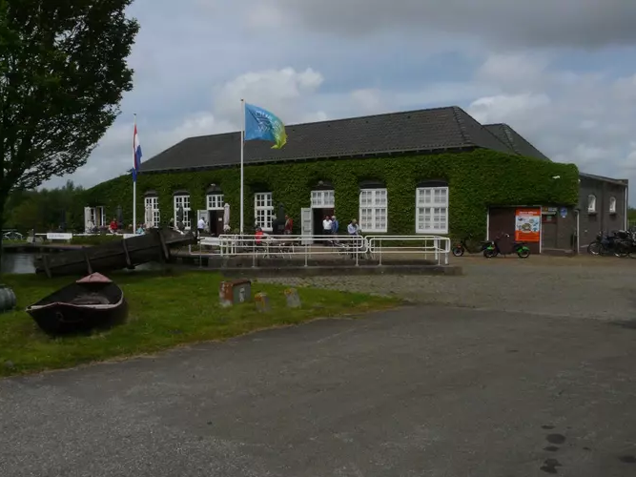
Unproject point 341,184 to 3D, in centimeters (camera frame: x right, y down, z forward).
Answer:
(135, -305, 3500)

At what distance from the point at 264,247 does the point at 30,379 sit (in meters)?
13.6

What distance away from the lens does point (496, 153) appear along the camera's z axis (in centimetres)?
3060

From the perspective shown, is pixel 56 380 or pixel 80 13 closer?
pixel 56 380

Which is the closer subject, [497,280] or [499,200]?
[497,280]

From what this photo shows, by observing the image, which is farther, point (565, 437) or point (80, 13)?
point (80, 13)

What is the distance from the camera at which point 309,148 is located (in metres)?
37.3

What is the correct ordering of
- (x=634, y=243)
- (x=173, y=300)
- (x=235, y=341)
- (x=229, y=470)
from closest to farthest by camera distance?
(x=229, y=470)
(x=235, y=341)
(x=173, y=300)
(x=634, y=243)

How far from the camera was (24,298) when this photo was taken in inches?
575

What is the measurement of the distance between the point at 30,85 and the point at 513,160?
22553 millimetres

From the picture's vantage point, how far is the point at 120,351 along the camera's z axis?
919 centimetres

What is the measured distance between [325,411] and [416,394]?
3.73ft

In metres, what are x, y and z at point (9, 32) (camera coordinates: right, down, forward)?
(-7.26, -4.83, 14.40)

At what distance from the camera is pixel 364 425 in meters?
5.74

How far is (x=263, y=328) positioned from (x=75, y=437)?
5.94 metres

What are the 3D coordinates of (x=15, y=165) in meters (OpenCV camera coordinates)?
(-8.18, -1.97, 16.58)

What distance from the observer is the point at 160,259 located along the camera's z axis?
61.8 feet

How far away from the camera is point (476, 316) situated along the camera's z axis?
1227cm

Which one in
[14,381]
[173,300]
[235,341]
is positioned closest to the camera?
[14,381]

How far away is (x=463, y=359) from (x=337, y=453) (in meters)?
3.86

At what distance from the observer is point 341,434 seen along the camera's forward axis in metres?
5.48

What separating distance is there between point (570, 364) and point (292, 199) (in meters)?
29.3

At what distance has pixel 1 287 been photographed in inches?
496
